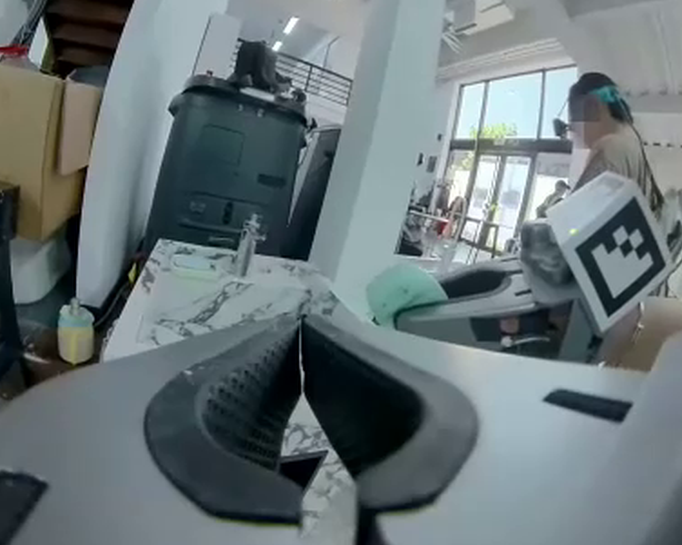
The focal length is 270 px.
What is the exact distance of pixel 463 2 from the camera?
368.5 cm

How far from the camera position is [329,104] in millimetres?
5645

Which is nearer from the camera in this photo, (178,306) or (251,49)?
(178,306)

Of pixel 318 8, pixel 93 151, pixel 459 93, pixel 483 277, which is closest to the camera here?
pixel 483 277

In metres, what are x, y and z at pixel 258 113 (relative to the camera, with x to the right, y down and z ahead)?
(-0.298, -0.574, 0.851)

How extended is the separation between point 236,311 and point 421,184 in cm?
656.5

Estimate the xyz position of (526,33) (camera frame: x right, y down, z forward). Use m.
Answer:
(4.133, -4.462, 3.754)

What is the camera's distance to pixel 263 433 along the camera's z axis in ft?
0.316

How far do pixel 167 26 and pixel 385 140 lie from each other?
0.953m

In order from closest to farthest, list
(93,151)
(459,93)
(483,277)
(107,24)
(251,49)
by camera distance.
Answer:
(483,277)
(93,151)
(251,49)
(107,24)
(459,93)

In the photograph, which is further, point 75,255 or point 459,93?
point 459,93

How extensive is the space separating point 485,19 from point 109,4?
6.796 meters

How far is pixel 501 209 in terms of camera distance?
5.773 m

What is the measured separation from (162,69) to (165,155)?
1.368ft

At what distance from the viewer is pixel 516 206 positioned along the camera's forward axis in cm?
552.7

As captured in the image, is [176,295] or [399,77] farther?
[399,77]

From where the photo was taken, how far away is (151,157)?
3.425ft

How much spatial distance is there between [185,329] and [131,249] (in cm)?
80.3

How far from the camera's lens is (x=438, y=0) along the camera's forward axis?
2.185 feet

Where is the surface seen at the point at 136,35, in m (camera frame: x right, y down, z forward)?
(-0.636, -0.701, 0.487)

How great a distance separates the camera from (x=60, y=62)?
1.143 meters

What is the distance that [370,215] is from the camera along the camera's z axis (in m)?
0.869

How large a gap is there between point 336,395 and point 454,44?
25.005 ft
